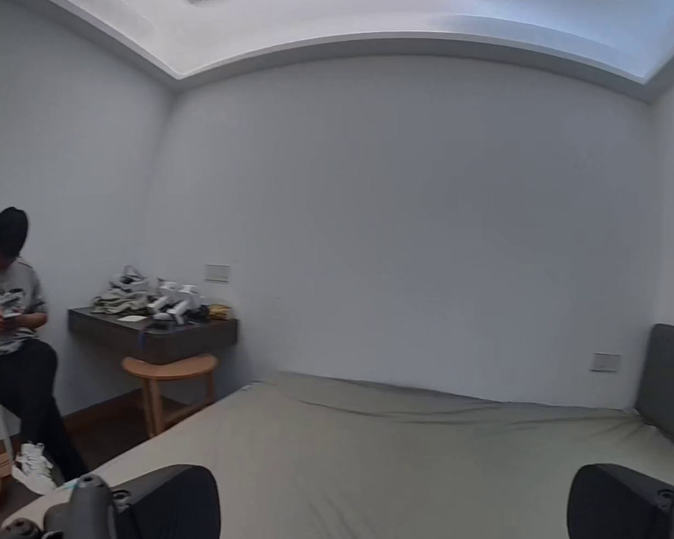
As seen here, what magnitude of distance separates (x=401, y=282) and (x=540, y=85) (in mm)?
1373

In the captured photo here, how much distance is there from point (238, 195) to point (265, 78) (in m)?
0.814

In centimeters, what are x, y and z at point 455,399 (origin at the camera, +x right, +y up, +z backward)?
(54.3, -60.3, -127.8)

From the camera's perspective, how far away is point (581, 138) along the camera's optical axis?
1.206m

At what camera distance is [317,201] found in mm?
1605

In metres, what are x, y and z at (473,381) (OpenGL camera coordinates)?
(0.647, -0.531, -1.312)

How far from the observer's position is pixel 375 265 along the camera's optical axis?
1.493 m

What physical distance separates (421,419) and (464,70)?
179.2cm

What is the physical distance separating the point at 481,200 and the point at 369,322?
80.4cm

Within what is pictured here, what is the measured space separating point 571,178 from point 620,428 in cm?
124.8

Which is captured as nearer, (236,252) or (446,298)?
(446,298)

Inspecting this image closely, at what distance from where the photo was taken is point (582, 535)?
4.5 cm

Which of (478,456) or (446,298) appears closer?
(478,456)

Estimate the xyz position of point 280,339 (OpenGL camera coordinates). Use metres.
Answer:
(-0.308, -0.365, -1.626)

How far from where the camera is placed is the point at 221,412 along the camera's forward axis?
1.046 m

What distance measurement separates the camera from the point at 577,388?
44.83 inches

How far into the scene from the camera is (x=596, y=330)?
1.133 meters

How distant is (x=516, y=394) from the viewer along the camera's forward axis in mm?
1239

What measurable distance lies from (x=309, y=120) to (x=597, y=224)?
1629 mm

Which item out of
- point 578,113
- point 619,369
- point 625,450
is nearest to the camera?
point 625,450

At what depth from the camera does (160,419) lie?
1.049 m

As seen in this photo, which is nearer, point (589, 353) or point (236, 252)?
point (589, 353)

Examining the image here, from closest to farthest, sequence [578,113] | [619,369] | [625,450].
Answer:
[625,450]
[619,369]
[578,113]
